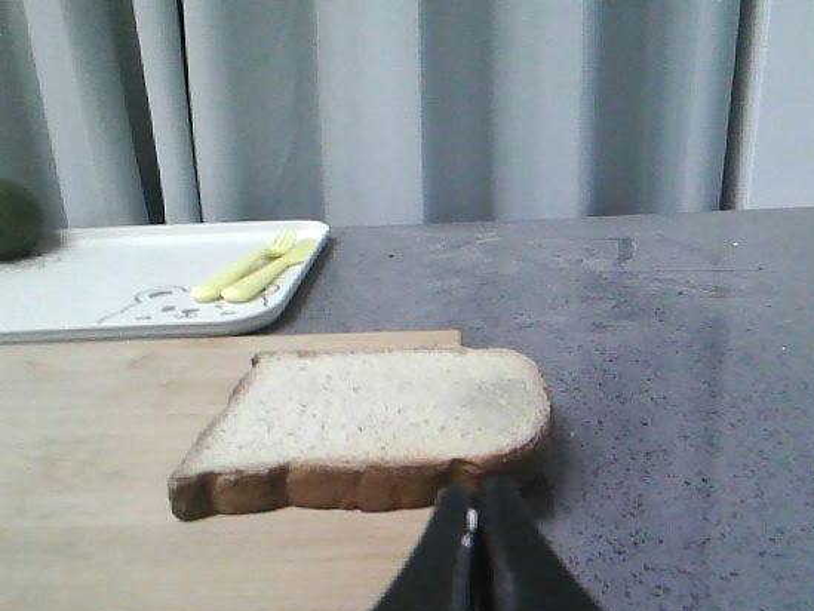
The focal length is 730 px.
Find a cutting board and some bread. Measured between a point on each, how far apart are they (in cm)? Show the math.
Cutting board: at (134, 607), depth ≈ 22.6 cm
Bread: at (366, 430), depth ≈ 28.5 cm
Offset in the image plane ≈ 7.8 cm
Depth offset = 28.5 - 22.6 = 5.9 cm
Distance = √(offset in the image plane² + depth offset²) = √(7.8² + 5.9²) = 9.8 cm
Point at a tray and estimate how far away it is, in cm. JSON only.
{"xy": [113, 282], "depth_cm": 58.0}
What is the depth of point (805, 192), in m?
0.72
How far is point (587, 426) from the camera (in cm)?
34.6
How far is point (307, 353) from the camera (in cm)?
35.4
